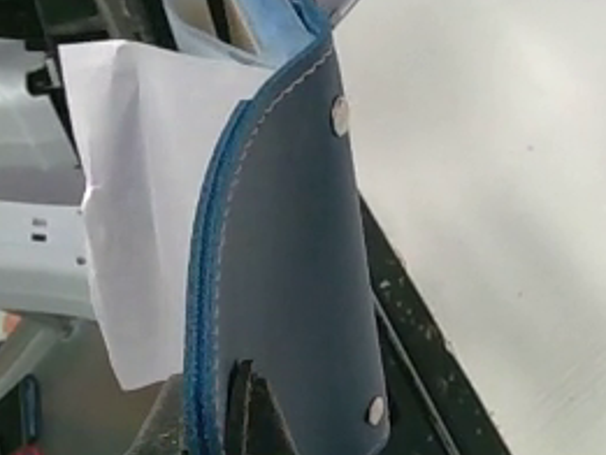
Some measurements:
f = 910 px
the spot at pixel x=91, y=442 or the spot at pixel x=205, y=421 nearer to camera
[A] the spot at pixel x=205, y=421
[B] the spot at pixel x=91, y=442
[A] the spot at pixel x=205, y=421
The spot at pixel x=191, y=439 vs the spot at pixel x=40, y=307: is the first one nearer the camera?
[A] No
[B] Yes
[B] Yes
Find the distance between the spot at pixel x=458, y=244 and the camera.
[A] 31.0 centimetres
[B] 9.3 centimetres
[C] 17.0 centimetres
[D] 56.6 centimetres
[D] 56.6 centimetres
